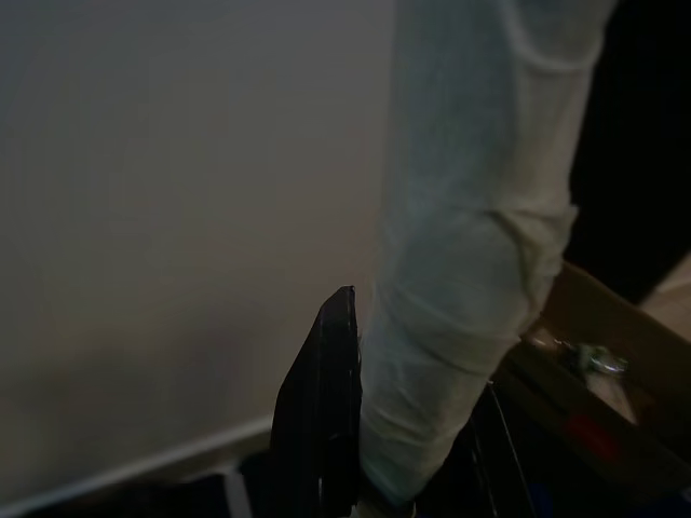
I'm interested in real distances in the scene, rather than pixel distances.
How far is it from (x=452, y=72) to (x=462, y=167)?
1.4cm

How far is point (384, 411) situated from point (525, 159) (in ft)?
0.137

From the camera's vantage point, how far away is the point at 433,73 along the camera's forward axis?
0.208 feet

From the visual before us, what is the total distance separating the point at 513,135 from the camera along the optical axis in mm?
62

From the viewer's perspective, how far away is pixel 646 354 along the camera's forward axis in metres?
0.892

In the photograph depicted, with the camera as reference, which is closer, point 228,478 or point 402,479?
point 402,479

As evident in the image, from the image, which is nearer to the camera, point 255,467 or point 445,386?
point 445,386

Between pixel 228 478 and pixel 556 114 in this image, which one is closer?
pixel 556 114

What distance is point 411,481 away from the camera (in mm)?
66

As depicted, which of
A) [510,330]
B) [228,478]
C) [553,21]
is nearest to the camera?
[553,21]

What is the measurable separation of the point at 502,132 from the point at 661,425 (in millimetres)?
1073

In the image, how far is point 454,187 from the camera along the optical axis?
68 mm

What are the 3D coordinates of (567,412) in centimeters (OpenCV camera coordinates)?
(39.9, 26.9, 78.3)

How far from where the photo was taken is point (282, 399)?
8.1 cm

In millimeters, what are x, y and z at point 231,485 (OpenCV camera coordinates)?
(-177, 349, 688)

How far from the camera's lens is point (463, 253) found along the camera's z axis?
0.072 metres

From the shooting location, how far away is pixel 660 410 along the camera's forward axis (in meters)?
0.897

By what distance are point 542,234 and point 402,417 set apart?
3.5 centimetres

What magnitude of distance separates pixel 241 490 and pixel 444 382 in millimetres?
729

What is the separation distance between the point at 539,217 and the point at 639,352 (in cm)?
103.4

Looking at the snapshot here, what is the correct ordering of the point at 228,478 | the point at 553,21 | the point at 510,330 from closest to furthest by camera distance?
the point at 553,21 < the point at 510,330 < the point at 228,478

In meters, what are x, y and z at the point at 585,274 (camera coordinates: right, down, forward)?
(0.512, 0.026, 0.928)

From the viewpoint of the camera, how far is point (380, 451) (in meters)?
0.065
